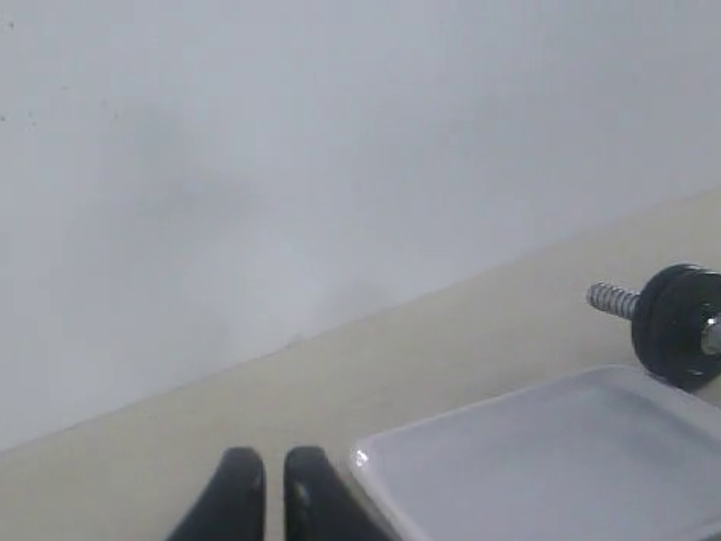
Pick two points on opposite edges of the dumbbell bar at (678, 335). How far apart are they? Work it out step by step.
Physical span ≈ 9.1 cm
Opposite edges: (663, 269), (691, 388)
Span in pixels = √((691 - 663)² + (388 - 269)²) = 122 px
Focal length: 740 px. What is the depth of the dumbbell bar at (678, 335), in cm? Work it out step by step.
Depth = focal length × physical span / span in pixels = 740 × 9.1 / 122 = 55.2 cm
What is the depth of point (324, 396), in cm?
65.9
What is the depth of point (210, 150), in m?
0.644
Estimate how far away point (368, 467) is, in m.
0.551
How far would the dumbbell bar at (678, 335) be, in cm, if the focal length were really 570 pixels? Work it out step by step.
Depth = focal length × physical span / span in pixels = 570 × 9.1 / 122 = 42.5 cm
